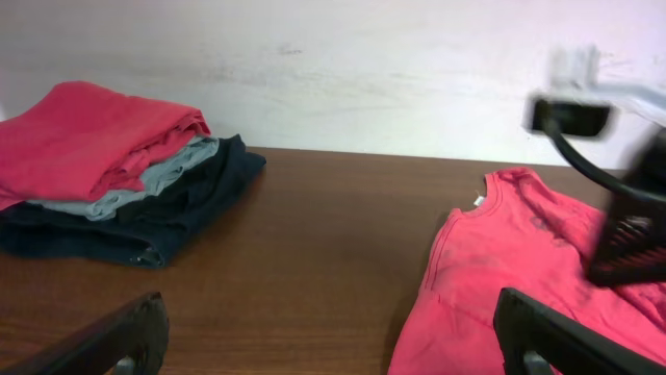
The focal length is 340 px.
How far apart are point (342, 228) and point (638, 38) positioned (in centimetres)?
58.9

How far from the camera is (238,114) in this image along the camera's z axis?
23.44 inches

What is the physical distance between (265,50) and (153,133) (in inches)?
9.70

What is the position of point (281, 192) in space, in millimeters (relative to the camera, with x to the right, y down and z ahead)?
(-77, 6, 488)

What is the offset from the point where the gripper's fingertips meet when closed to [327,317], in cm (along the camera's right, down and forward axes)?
(-0.6, 8.3, 21.0)

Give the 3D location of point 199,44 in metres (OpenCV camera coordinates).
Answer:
(-0.217, -0.231, 0.538)

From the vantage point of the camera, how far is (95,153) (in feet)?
1.111

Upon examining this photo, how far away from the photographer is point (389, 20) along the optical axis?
52.9 centimetres

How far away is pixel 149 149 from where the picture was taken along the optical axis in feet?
1.246

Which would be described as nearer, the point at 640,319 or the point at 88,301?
the point at 88,301

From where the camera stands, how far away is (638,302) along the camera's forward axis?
1.123 ft

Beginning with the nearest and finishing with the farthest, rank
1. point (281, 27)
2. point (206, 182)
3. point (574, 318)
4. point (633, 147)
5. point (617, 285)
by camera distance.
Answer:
point (617, 285), point (574, 318), point (206, 182), point (281, 27), point (633, 147)

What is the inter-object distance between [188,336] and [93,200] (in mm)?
167

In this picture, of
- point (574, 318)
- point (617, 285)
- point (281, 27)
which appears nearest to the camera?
point (617, 285)

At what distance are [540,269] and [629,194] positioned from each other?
23.4 centimetres

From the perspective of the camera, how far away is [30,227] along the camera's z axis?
338 mm

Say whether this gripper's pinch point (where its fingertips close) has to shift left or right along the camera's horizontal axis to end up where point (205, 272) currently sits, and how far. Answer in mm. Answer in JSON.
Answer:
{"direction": "left", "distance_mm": 129}

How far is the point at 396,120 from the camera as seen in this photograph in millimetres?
608

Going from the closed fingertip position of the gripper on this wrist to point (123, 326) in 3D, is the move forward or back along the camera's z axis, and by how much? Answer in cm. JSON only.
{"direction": "back", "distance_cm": 2.0}

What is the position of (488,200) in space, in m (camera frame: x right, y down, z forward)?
(0.228, 0.018, 0.500)

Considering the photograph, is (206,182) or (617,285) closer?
(617,285)

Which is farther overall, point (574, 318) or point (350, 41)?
point (350, 41)

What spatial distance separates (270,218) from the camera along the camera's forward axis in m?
0.431

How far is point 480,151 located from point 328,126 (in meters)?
0.293

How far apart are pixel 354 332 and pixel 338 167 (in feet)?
1.070

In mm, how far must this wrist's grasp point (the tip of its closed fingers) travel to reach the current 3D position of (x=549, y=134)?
179

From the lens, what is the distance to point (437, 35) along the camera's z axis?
0.542 m
